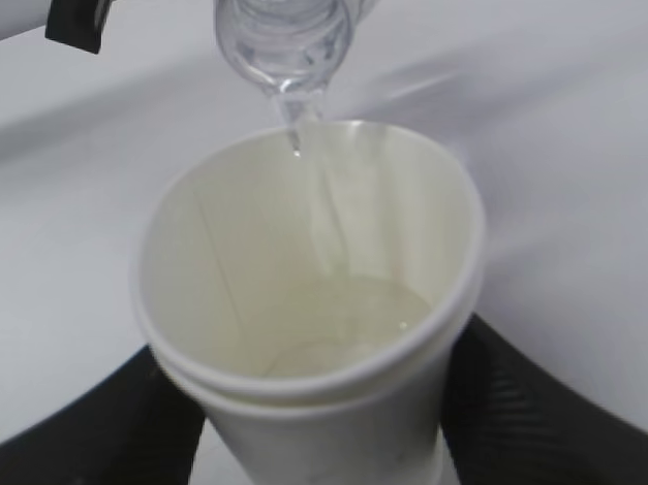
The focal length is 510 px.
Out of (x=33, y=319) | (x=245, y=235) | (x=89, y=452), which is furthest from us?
(x=33, y=319)

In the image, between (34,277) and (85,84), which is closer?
(34,277)

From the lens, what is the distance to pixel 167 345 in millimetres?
95

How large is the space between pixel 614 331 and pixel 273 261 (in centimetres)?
11.7

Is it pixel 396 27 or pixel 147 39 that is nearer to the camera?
pixel 396 27

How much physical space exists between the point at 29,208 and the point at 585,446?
0.33 m

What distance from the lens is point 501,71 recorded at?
12.03 inches

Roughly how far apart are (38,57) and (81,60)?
65mm

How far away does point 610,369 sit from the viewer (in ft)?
0.53

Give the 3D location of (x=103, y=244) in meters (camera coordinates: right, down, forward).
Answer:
(-0.115, 0.001, 0.269)

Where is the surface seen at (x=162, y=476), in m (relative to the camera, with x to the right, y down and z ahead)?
(-0.027, 0.039, 0.087)

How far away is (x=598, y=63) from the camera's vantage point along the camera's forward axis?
0.29 metres

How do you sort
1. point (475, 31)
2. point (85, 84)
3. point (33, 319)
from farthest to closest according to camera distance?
1. point (85, 84)
2. point (475, 31)
3. point (33, 319)

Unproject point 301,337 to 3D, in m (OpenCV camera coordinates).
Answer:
(-0.007, 0.031, 0.165)

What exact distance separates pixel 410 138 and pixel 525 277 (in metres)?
0.11

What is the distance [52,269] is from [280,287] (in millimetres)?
169

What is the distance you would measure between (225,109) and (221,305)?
241 mm

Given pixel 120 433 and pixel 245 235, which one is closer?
pixel 120 433

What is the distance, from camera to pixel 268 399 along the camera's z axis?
80 mm

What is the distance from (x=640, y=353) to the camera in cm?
16.4

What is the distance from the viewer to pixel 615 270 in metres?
0.19

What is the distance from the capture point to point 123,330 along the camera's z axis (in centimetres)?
22.2

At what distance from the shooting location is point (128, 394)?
82mm
